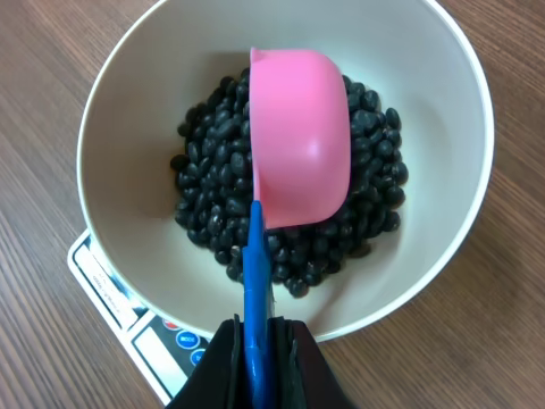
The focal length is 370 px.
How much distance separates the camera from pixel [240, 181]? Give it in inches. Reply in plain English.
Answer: Looking through the camera, pixel [240, 181] is about 7.3 inches away.
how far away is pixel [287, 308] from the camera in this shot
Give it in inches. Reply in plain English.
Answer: Looking through the camera, pixel [287, 308] is about 6.8 inches away.
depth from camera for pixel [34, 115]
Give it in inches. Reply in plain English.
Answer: From the lens, pixel [34, 115] is about 11.8 inches away.
